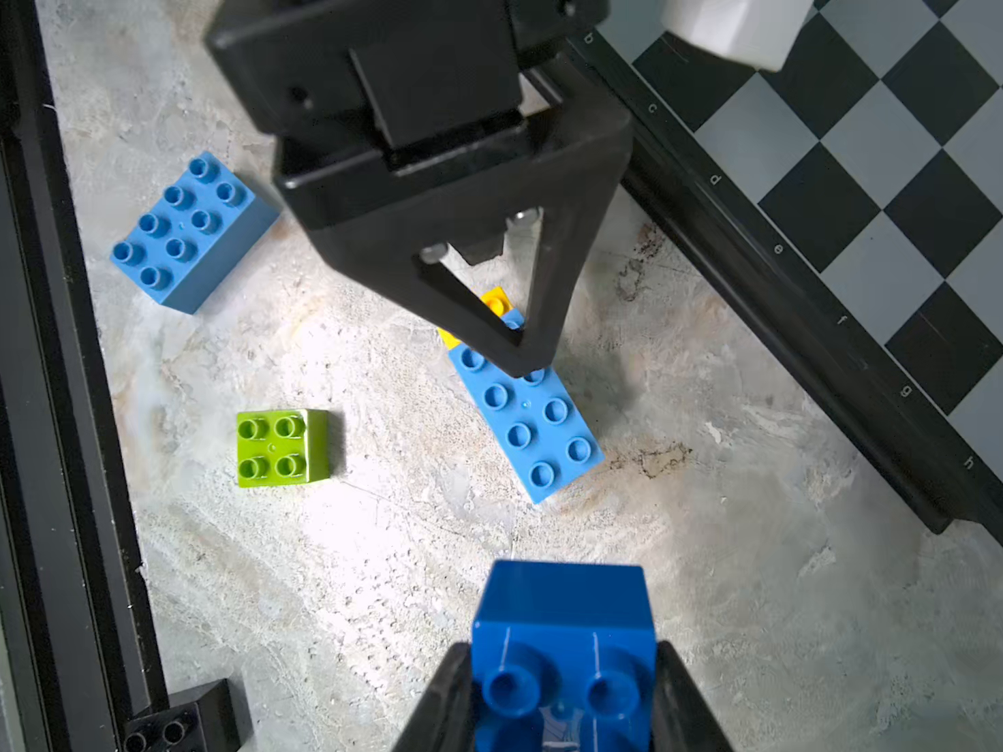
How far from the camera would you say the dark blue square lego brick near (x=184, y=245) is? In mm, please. 203 mm
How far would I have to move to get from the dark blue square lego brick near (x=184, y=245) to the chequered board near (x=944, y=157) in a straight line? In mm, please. 337 mm
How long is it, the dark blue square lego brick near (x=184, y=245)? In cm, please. 6.2 cm
